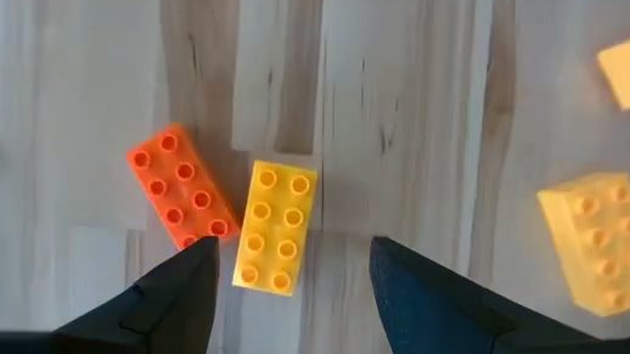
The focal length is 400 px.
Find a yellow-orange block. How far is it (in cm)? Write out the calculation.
Pixel: (591, 207)
Edges: (581, 179), (624, 310)
Span in pixels = √((624 − 581)² + (310 − 179)²) = 138 px
Real span ≈ 6.7 cm
Depth = focal length × real span ÷ span in pixels = 400 × 6.7 ÷ 138 = 19.4 cm
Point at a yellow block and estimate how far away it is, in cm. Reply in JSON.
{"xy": [623, 59], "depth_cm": 18.8}
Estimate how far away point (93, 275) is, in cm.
22.3
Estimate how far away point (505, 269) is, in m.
0.212
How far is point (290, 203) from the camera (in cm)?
19.5
